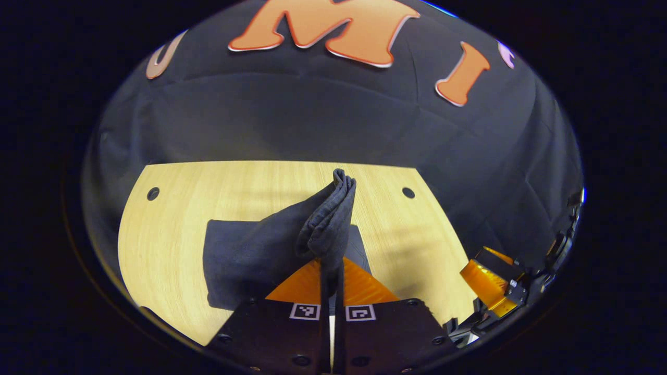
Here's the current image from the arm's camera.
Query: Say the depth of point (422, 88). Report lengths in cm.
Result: 28.7 cm.
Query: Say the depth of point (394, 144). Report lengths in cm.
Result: 43.6 cm.
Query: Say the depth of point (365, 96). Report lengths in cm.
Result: 33.1 cm.
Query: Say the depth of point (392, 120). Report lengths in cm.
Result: 37.2 cm.
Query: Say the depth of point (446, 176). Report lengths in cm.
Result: 52.6 cm.
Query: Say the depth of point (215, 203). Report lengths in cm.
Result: 31.4 cm.
